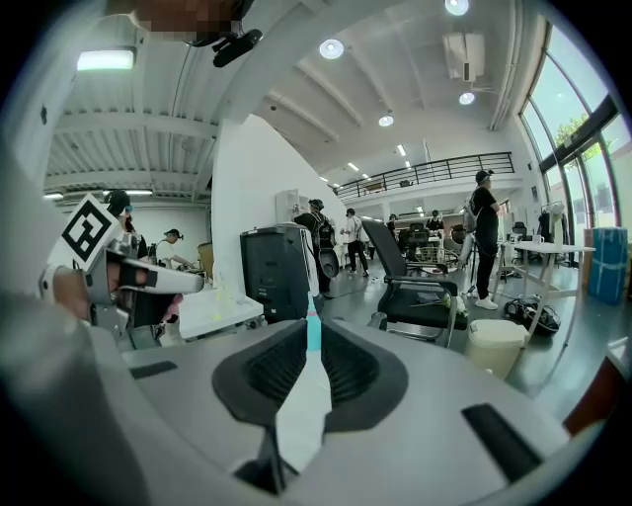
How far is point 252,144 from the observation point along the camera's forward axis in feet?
7.452

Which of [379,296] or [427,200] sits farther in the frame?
[427,200]

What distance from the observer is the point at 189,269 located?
207.0cm

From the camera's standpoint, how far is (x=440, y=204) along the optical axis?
4.110 meters

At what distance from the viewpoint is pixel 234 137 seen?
133.8 centimetres

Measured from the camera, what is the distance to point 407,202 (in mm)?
4822

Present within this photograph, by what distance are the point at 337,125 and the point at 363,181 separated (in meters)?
2.629

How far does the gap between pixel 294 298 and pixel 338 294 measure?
115.4 cm

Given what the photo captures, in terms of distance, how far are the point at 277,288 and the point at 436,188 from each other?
5.622 meters

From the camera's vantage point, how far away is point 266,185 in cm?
256.1

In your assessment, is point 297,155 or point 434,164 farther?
point 434,164

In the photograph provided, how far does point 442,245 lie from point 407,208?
248.9 centimetres

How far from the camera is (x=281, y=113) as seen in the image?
4278mm

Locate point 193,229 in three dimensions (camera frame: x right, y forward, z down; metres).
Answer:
(-3.441, 3.498, -0.565)

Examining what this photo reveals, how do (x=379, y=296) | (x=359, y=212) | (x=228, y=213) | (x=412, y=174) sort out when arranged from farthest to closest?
1. (x=359, y=212)
2. (x=412, y=174)
3. (x=379, y=296)
4. (x=228, y=213)

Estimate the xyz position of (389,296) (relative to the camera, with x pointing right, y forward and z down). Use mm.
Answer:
(416, 769, 265)

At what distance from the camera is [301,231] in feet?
5.030

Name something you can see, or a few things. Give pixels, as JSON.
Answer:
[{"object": "spray bottle", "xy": [312, 332]}]
